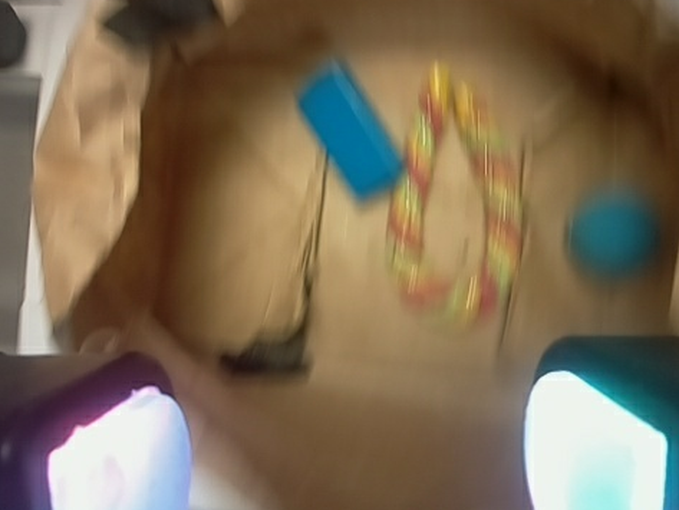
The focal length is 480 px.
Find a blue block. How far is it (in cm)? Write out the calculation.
Location: (338, 111)
Endpoints: (314, 74), (387, 190)
Size in the image = √((387 - 314)² + (190 - 74)²) = 137 px
Actual size ≈ 6.7 cm
Distance from the camera = focal length × actual size / size in the image = 480 × 6.7 / 137 = 23.5 cm
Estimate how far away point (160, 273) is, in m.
0.26
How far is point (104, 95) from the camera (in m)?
0.16
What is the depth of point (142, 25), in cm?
15.6
